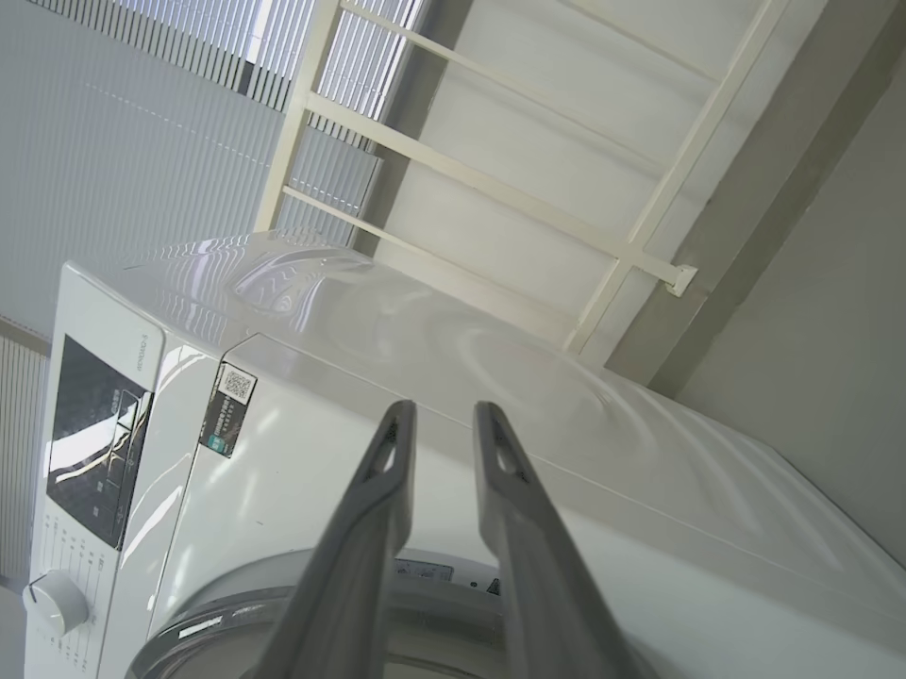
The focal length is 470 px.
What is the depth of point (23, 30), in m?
0.983
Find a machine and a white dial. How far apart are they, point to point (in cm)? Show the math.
Machine: pixel (245, 345), depth ≈ 32.1 cm
White dial: pixel (52, 597), depth ≈ 35.9 cm
Difference across the image ≈ 26.6 cm
Depth difference = 35.9 - 32.1 = 3.8 cm
Total distance = √(difference across the image² + depth difference²) = √(26.6² + 3.8²) = 26.9 cm
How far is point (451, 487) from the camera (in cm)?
27.9
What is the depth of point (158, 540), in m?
0.335
